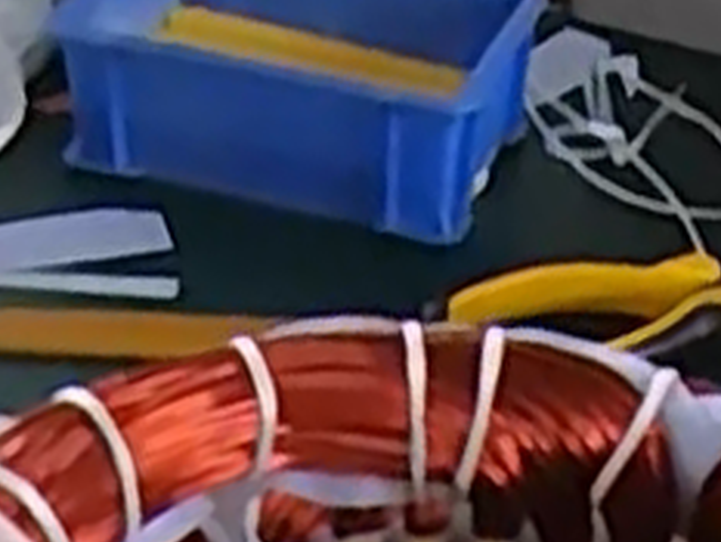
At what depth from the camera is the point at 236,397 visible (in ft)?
0.762

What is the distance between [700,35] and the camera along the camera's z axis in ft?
2.269

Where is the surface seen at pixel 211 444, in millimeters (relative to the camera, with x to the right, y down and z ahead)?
(-19, 22, 231)

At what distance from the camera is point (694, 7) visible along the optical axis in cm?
68.8

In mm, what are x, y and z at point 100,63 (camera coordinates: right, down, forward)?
(-83, -66, 586)

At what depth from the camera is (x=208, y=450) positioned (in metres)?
0.232

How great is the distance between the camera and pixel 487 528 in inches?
9.81

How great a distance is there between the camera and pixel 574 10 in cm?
71.0

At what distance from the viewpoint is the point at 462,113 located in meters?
0.559

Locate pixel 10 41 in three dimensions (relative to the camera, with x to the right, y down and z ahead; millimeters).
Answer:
(-113, -74, 600)

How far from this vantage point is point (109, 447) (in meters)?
0.225

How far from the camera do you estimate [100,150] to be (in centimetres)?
61.2

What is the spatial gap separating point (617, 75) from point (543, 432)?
44.3 cm
